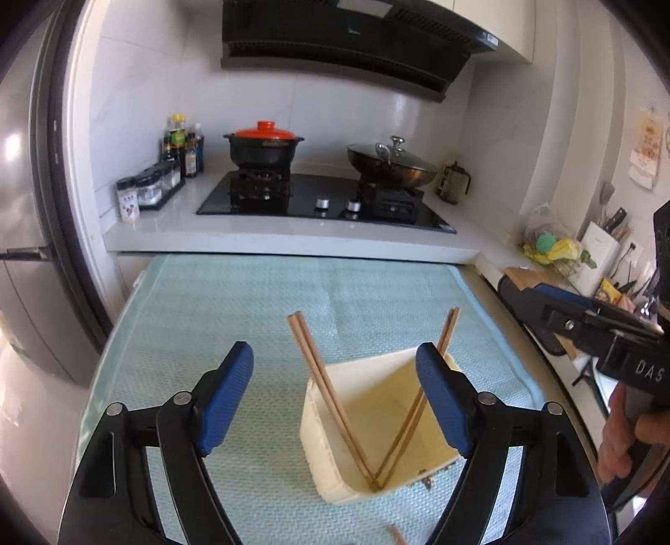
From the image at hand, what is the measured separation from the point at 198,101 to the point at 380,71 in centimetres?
70.4

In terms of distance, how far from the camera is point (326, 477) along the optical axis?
0.177 meters

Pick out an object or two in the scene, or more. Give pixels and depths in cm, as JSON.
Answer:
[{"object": "cream utensil holder", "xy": [335, 474], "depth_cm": 15.2}, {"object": "lidded wok", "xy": [390, 164], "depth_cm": 65.2}, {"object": "teal mat", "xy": [251, 294], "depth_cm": 46.1}, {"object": "red-lidded pot", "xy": [264, 145], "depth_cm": 62.3}, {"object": "stove", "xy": [318, 201], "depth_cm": 65.8}]

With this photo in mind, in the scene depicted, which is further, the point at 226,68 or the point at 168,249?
the point at 226,68

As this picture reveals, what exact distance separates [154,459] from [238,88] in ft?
3.605

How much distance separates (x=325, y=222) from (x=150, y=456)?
0.588m

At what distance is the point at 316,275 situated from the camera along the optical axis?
0.534 meters

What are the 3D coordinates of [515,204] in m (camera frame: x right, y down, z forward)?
(0.644, -0.257, 0.723)

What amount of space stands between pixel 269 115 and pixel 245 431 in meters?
1.010

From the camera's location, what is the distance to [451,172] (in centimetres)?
98.0

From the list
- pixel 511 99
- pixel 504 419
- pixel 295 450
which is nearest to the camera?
pixel 504 419

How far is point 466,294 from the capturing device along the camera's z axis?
572mm

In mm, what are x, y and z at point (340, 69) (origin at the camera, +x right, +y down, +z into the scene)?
(26, -742, 704)

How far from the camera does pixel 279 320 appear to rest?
1.383 ft

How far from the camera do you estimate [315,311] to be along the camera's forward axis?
1.493ft

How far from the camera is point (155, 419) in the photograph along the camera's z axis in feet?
0.208

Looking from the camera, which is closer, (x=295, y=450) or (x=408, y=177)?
(x=295, y=450)

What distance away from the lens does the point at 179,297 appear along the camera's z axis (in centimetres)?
41.7
